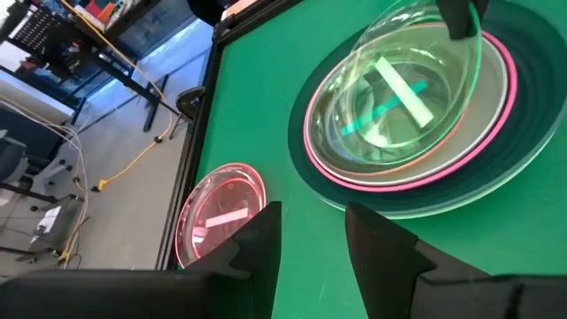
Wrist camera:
The small pink plate seen at (221, 213) vs the small translucent green plate seen at (400, 97), which is nearer the lens?

The small translucent green plate

Tell me the distance between the camera and the point at (506, 237). In millimeters, please.

216 millimeters

what depth is the point at (470, 140) at
In millimeters, please.

215 millimeters

More than 7000 millimeters between the camera and the point at (11, 116)?

No

Please tell me the depth of the point at (474, 62) as seen from the camera. In millimeters, please.

240 millimeters

